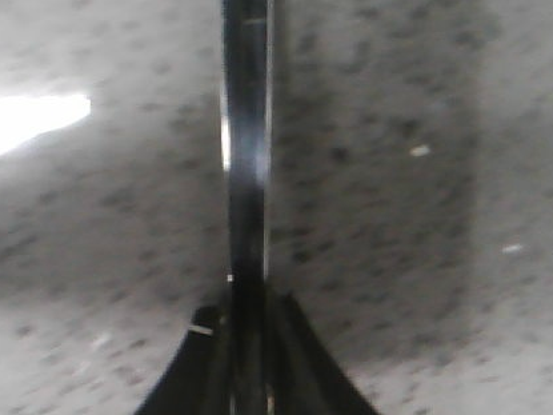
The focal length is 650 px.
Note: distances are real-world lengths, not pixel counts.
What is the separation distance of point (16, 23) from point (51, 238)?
0.122 feet

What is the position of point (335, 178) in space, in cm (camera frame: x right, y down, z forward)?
(1.0, -0.5, 11.8)

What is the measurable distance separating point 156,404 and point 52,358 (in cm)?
5.0

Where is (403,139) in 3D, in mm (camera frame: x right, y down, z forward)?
(22, -12, 118)

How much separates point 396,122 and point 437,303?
3.9 cm

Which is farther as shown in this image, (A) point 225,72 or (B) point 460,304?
(B) point 460,304

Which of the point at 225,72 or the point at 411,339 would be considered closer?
the point at 225,72

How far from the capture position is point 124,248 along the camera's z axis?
0.117 meters

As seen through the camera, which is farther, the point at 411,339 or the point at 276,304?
the point at 411,339

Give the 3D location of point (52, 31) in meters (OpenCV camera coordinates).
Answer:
(-0.035, -0.028, 0.101)

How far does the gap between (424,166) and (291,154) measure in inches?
0.97

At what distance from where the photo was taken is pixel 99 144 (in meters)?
0.109

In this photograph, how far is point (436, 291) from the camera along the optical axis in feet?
0.429

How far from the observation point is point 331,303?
0.128m

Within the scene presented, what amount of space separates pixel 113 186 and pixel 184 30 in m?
0.030

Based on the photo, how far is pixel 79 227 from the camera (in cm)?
11.5

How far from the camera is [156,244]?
0.118 m

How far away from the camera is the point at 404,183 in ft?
0.397

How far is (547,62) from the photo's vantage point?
0.381 ft

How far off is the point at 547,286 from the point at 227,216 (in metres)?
0.066

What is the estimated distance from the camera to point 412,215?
0.124 meters
